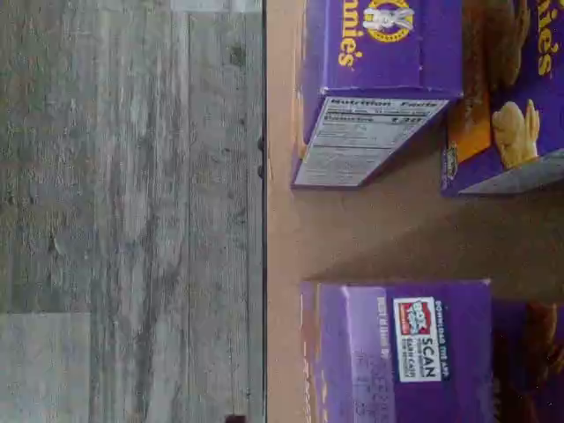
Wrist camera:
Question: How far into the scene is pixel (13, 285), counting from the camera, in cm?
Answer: ~42.3 cm.

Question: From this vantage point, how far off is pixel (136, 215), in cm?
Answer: ~43.1 cm.

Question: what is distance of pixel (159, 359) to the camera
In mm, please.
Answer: ~422 mm.

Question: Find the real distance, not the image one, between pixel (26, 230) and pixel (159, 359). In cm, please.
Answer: ~14.8 cm.

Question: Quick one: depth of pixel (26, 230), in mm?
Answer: ~427 mm.

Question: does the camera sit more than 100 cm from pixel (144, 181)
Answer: No.

